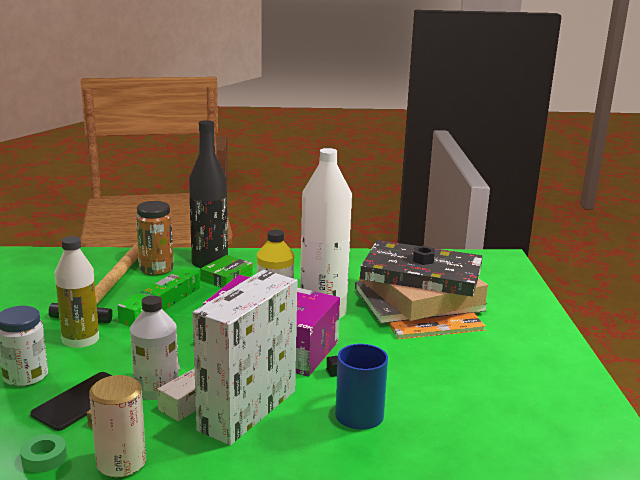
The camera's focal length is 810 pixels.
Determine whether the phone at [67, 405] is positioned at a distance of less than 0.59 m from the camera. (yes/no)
No
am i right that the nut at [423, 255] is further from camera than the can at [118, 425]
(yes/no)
Yes
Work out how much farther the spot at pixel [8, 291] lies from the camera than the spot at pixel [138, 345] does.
The distance from the camera to the spot at pixel [8, 291] minus the distance to the spot at pixel [138, 345] comes out to 0.35 m.
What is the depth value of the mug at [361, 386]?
Seen from the camera, the mug at [361, 386] lies at a depth of 1.16 m.
